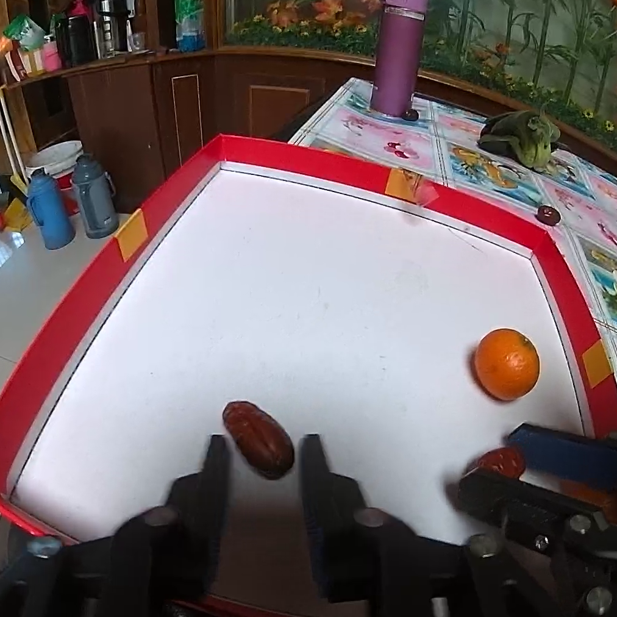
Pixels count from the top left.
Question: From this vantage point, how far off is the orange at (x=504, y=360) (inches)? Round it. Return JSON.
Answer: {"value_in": 5}

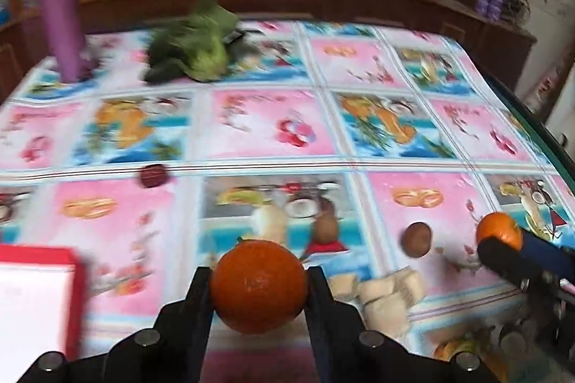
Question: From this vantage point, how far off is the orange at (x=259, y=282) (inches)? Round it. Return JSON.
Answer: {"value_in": 4}

